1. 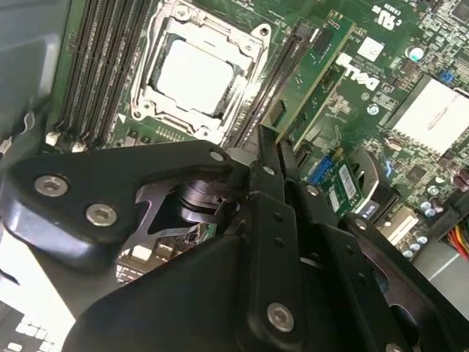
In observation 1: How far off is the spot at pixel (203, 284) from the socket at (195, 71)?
Approx. 7.2 inches.
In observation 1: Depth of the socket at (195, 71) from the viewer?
Approx. 9.0 inches.
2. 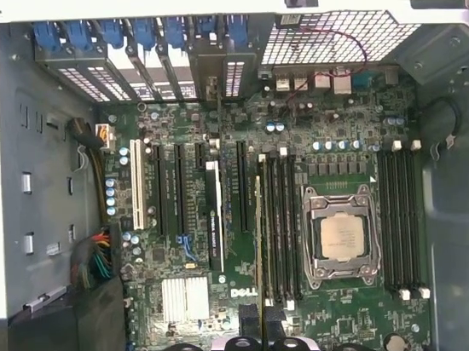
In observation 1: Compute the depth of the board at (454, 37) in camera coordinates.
Approx. 8.3 inches.
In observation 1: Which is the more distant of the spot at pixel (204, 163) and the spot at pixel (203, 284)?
The spot at pixel (204, 163).
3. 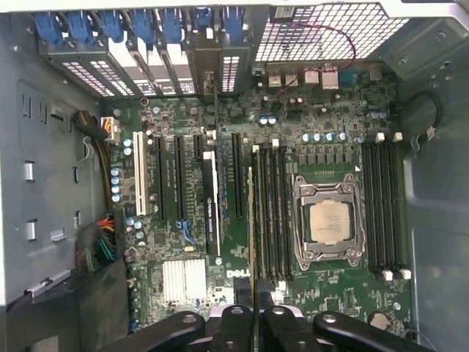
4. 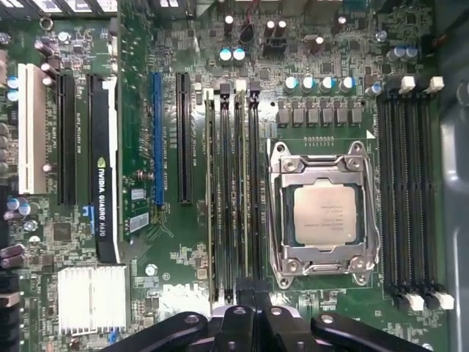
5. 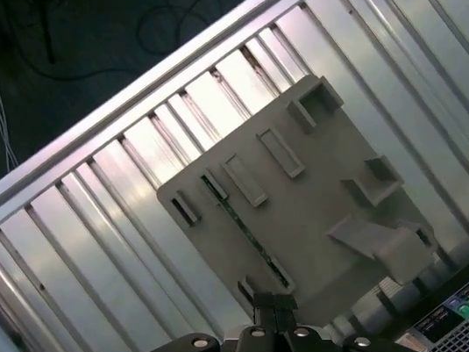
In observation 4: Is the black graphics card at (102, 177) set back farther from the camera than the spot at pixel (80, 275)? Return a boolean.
False
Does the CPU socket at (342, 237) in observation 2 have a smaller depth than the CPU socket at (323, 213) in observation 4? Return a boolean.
False
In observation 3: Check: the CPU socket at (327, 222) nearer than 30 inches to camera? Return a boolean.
True
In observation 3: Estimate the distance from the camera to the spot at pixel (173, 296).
Approx. 11.8 inches.
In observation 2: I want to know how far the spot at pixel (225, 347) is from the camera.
Approx. 4.2 inches.
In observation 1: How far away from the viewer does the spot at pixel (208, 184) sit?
Approx. 4.6 inches.
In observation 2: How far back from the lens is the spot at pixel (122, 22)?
Approx. 8.7 inches.
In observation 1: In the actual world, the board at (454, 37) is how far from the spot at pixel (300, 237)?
Approx. 7.3 inches.
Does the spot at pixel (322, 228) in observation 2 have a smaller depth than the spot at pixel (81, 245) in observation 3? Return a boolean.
False
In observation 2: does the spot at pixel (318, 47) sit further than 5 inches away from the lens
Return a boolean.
True
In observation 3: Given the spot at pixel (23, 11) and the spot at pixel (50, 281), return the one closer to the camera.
The spot at pixel (23, 11).
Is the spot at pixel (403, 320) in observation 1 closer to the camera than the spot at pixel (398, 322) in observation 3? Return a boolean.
True
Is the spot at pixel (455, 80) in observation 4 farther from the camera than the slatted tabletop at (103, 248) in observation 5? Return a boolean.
False
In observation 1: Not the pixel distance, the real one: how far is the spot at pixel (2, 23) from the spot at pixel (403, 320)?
Approx. 8.5 inches.
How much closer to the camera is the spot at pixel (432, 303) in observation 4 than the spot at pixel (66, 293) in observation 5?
6.8 inches.
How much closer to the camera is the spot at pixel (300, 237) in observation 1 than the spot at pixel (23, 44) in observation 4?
3.5 inches.
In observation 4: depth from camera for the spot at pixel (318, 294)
Approx. 8.1 inches.
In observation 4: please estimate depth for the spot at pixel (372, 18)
Approx. 8.4 inches.
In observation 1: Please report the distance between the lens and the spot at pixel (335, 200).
Approx. 8.8 inches.
